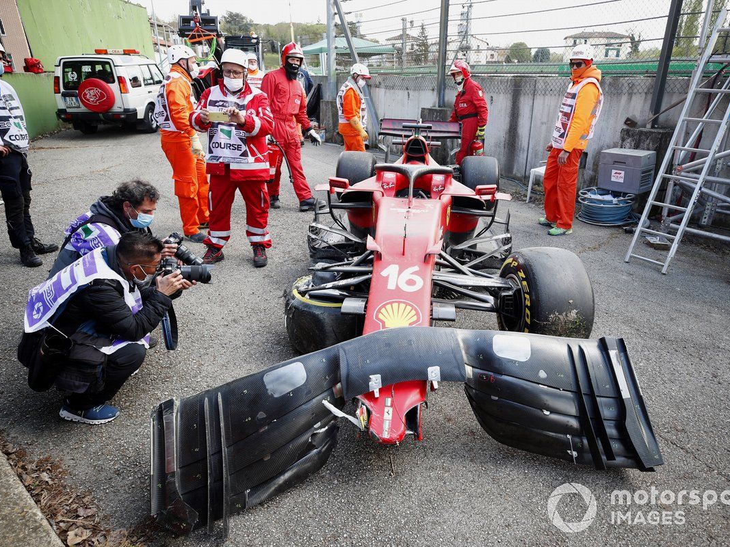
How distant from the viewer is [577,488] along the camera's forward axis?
2.29 meters

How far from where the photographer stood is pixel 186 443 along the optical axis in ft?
7.01

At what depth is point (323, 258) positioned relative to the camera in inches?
173

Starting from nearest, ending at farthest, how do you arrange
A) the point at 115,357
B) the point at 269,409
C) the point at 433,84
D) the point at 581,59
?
the point at 269,409, the point at 115,357, the point at 581,59, the point at 433,84

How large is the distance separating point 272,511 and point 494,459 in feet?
3.68

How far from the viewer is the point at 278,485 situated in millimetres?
2198

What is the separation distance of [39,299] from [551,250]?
300cm

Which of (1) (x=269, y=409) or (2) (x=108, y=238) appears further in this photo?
(2) (x=108, y=238)

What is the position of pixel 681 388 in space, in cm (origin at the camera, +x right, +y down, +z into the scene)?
(196, 71, 303)

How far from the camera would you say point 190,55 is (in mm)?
5466

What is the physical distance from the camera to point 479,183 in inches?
201

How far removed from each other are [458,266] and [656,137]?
4.32 meters

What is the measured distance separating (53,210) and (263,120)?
3840 millimetres

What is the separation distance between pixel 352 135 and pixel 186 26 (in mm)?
9876

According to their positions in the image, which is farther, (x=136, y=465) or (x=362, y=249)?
(x=362, y=249)

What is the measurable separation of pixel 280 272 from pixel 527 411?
301 centimetres

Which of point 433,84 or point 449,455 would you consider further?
point 433,84

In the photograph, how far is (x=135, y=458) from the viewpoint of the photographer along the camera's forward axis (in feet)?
8.02

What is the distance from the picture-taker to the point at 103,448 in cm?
251

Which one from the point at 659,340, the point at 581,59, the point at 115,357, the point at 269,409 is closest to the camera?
the point at 269,409

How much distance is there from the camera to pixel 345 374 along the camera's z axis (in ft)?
7.30

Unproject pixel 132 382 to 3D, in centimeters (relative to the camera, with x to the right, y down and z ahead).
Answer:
(-147, 69, 305)

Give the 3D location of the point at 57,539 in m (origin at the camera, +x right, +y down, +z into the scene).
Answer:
(-1.20, 1.03, 1.88)
